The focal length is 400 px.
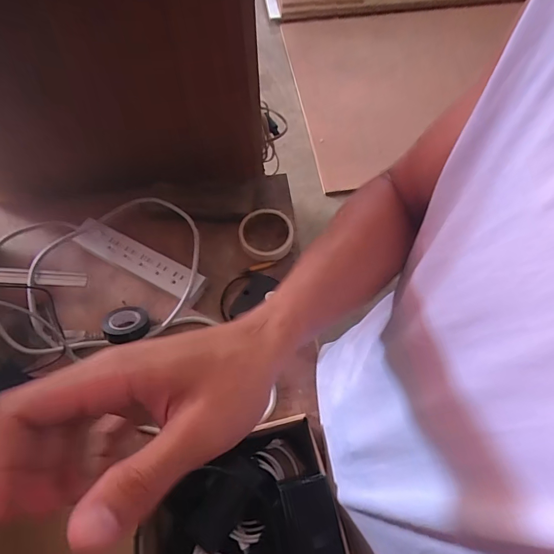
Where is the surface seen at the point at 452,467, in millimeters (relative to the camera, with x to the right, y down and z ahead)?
(116, 126, 265)

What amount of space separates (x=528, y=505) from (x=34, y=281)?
0.637m

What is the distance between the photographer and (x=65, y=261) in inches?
26.51

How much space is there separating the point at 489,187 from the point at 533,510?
183mm

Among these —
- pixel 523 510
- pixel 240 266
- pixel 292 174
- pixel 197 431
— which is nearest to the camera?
pixel 197 431

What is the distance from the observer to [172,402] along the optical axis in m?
0.188

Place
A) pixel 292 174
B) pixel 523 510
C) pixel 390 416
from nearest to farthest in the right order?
pixel 523 510 → pixel 390 416 → pixel 292 174

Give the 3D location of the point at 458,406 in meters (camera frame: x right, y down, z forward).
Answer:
(0.118, 0.084, 0.259)

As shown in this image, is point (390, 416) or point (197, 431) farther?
point (390, 416)

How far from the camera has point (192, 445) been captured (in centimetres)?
17.6

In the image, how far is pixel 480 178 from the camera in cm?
25.9

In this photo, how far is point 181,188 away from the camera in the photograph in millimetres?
682

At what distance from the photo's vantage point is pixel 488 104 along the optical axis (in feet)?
0.823

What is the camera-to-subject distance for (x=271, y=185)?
28.16 inches

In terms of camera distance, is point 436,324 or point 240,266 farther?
point 240,266

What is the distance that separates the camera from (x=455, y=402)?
26.1 cm

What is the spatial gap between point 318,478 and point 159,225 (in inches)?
17.90

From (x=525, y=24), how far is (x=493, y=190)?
0.090m

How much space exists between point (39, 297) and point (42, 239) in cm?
13.6

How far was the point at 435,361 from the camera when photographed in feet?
0.917

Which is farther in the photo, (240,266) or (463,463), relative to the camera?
(240,266)

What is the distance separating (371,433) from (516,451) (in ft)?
0.519

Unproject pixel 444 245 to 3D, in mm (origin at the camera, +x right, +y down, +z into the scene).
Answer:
(121, -23, 289)
